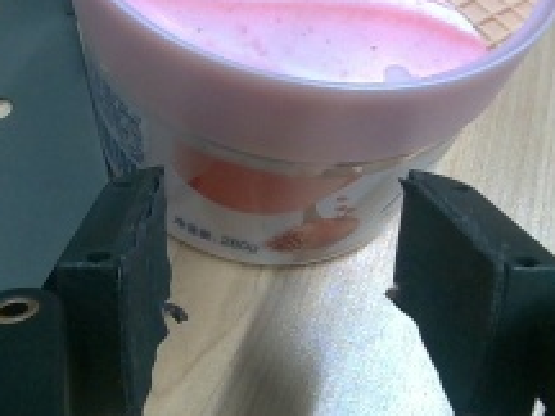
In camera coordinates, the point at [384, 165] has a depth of 9.4 cm.
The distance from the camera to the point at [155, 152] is 10.4 cm.
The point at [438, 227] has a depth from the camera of 9.0 cm.
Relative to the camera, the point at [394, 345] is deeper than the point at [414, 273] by 4.1 cm.
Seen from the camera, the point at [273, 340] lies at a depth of 13.5 cm.
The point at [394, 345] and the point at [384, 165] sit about 6.2 cm from each other.
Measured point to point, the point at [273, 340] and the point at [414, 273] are 4.8 cm apart.
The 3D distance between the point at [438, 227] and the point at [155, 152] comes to 5.2 cm.
